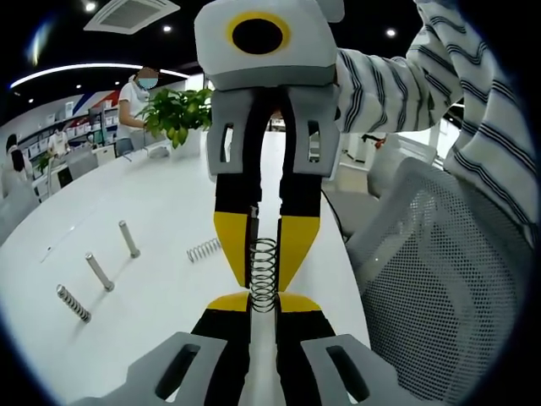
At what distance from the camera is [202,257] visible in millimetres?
226

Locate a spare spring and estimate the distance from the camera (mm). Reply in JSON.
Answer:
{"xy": [203, 249], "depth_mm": 232}

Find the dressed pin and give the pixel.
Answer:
(73, 302)

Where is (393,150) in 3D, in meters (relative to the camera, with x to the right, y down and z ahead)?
(0.909, -0.434, 0.993)

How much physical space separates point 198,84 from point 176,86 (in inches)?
31.57

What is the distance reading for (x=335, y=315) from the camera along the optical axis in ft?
0.518

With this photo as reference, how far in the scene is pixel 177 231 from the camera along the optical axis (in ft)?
0.886

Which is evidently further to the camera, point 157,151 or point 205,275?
point 157,151

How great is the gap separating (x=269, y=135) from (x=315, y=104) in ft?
4.693

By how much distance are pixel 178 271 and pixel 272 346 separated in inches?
5.65

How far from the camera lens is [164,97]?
1.774ft

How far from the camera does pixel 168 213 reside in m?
0.314

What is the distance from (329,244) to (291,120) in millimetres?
212

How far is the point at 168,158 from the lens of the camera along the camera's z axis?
0.720 meters

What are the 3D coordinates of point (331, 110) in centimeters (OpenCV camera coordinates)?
(3.8, -5.9, 8.8)

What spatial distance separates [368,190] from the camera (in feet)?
3.857

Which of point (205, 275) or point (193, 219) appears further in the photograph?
point (193, 219)

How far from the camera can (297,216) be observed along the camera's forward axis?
9.1 centimetres

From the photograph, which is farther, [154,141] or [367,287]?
[154,141]
